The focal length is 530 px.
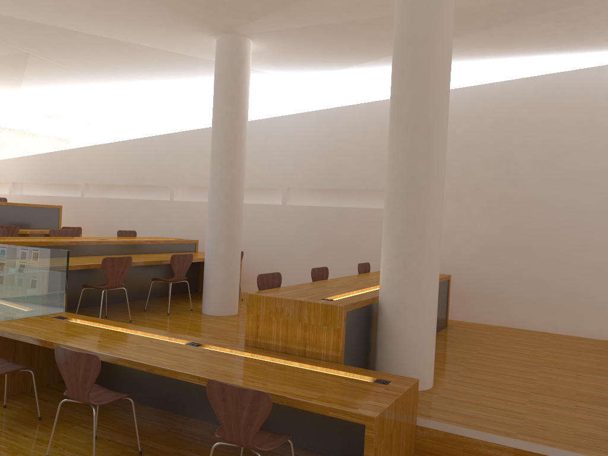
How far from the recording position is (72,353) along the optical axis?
10.1 ft

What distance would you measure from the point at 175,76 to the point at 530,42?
5092 mm

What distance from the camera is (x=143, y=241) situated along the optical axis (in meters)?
6.96

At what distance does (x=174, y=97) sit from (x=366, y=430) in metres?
7.71

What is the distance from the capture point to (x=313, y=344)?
3.54 m

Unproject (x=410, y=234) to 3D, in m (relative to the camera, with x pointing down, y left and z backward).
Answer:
(0.04, -0.74, -3.68)

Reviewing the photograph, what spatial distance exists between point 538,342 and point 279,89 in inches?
200

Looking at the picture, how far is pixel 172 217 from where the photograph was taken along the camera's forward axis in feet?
29.2

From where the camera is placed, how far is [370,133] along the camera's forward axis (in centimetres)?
726

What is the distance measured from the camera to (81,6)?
5.76 meters

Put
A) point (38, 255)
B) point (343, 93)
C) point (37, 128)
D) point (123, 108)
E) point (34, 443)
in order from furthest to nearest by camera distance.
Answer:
point (37, 128)
point (123, 108)
point (343, 93)
point (38, 255)
point (34, 443)

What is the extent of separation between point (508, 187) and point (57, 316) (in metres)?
5.12

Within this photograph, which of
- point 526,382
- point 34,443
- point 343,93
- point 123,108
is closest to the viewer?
point 34,443

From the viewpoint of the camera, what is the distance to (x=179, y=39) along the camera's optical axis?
21.4ft

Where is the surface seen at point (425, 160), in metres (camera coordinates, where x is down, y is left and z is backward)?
(-0.47, -0.85, -3.67)

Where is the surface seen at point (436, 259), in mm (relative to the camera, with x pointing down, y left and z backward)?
(221, -938, -3739)

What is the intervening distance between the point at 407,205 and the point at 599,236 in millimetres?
3467

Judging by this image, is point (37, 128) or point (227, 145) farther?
point (37, 128)

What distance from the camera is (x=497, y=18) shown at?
5.05m

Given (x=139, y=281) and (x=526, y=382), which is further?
(x=139, y=281)

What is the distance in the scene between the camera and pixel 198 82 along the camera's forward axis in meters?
8.35

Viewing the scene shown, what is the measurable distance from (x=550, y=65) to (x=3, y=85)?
29.7ft

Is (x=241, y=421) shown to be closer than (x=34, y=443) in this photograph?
Yes
